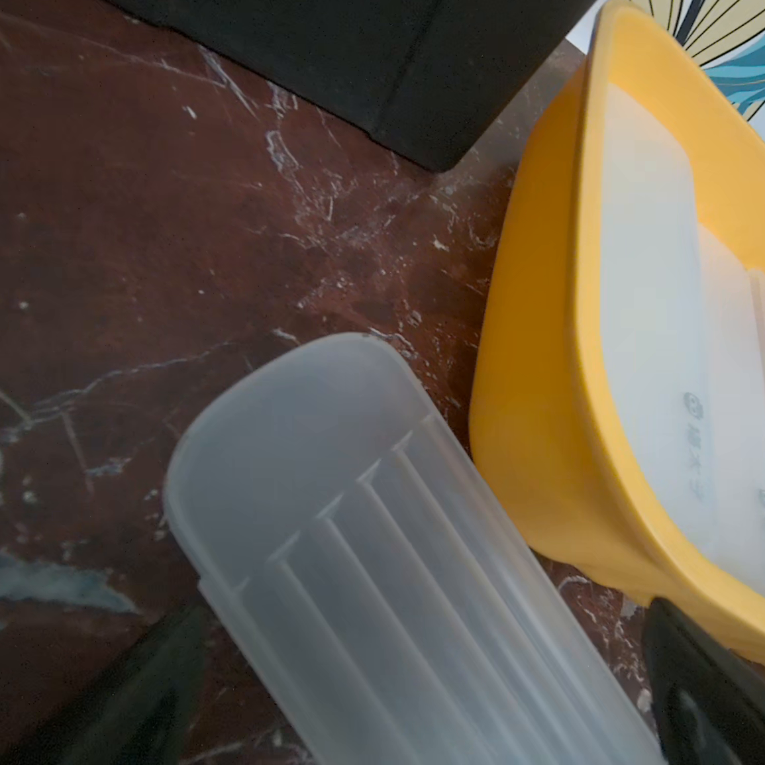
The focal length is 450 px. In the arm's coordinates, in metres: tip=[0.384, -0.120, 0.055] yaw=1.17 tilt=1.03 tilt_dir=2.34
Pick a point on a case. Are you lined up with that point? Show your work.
Case: pixel (378, 542)
Where the gripper would land, going straight down: (351, 612)
Error right in the image ≈ 0.007 m
Error up in the image ≈ 0.017 m
Image right, in the arm's axes = (cos(yaw), sin(yaw)) = (cos(1.17), sin(1.17)) = (0.390, 0.921)
Image up, in the arm's axes = (-sin(yaw), cos(yaw)) = (-0.921, 0.390)
Move = error right × image right + error up × image up = 0.007 × (0.390, 0.921) + 0.017 × (-0.921, 0.390) = (-0.013, 0.013) m
New position = tip + move = (0.384, -0.120) + (-0.013, 0.013) = (0.371, -0.107) m
Distance to move = √((-0.013)² + 0.013²) = 0.018 m
Lined up (within 0.02 m)? 0.018 < 0.02, so yes
